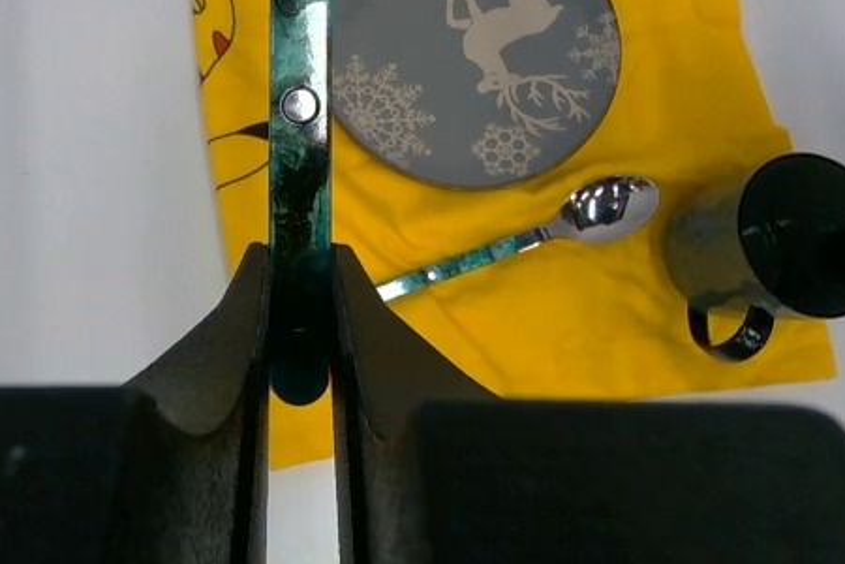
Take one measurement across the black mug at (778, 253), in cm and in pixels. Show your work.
Physical size: about 7.9 cm
Opposite edges: (744, 176), (806, 317)
Apparent size = sqrt((806 - 744)^2 + (317 - 176)^2) = 154 px
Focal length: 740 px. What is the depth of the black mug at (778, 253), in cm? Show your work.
Depth = focal length * physical size / apparent size = 740 * 7.9 / 154 = 38.0 cm
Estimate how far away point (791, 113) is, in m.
0.507
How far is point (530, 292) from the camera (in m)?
0.473
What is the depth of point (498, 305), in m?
0.471
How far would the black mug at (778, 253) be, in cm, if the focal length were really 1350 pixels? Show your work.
Depth = focal length * physical size / apparent size = 1350 * 7.9 / 154 = 69.3 cm
